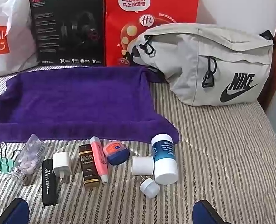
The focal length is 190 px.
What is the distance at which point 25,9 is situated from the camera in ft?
1.35

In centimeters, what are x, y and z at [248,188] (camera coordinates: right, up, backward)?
(20.1, -12.4, -28.2)

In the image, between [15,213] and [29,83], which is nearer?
[15,213]

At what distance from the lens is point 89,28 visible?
0.47 m

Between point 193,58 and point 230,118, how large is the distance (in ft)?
0.56

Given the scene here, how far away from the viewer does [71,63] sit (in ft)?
1.78

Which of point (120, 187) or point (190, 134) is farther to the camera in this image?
point (190, 134)

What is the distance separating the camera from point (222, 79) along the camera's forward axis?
0.39m

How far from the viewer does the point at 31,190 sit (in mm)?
238

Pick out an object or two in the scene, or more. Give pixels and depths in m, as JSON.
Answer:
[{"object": "grey bag", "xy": [210, 64], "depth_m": 0.371}, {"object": "purple towel", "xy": [73, 102], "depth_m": 0.404}]

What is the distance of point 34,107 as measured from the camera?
384mm

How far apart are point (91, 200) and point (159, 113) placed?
0.23 m

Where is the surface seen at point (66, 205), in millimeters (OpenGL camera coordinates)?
(-98, -129, -230)

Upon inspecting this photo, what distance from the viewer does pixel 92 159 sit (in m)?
0.29

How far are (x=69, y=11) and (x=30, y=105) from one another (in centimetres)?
27.2

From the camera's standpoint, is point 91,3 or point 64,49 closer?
point 91,3

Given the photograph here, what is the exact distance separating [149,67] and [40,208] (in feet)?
1.43

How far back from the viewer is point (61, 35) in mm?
484
